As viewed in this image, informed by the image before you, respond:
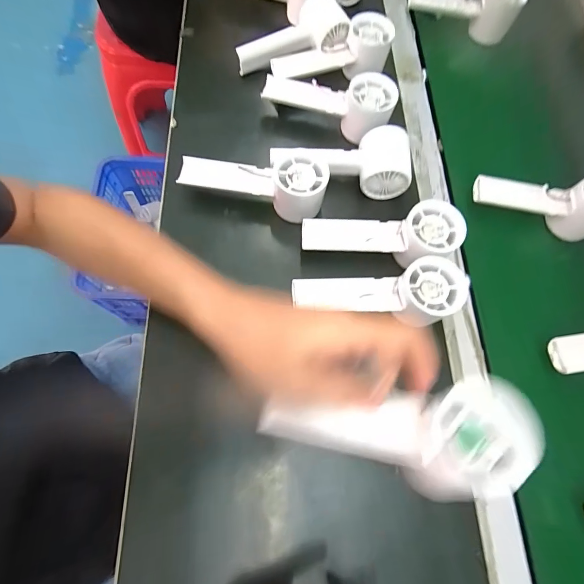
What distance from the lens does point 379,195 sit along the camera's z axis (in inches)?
15.56

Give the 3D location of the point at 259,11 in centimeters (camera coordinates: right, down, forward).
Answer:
(-4.8, -41.0, 49.2)

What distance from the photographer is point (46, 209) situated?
281mm

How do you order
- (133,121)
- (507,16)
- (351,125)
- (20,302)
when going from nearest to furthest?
(351,125) → (507,16) → (20,302) → (133,121)

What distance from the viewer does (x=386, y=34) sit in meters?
0.42

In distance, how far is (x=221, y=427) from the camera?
0.44 meters

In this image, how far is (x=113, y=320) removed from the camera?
0.88 metres

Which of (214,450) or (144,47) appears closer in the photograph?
(214,450)

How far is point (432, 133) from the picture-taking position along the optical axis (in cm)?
44.2

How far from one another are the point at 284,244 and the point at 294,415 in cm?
23.9

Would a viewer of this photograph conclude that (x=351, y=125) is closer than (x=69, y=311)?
Yes

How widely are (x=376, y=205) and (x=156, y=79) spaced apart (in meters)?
0.83

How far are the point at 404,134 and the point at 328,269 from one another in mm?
178

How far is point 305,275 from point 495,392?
0.18 m

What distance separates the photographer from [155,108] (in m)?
1.34

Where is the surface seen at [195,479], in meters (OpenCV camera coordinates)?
(-0.120, 0.236, 0.418)

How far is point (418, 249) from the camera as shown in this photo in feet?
1.09

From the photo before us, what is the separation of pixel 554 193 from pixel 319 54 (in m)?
0.34

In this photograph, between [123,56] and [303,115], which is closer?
[303,115]

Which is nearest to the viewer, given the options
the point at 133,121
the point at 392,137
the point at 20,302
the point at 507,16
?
the point at 392,137

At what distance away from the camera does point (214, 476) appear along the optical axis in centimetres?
42.7

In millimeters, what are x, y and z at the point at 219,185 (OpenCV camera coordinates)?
(-76, -113, 355)

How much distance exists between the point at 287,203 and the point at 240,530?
1.311ft
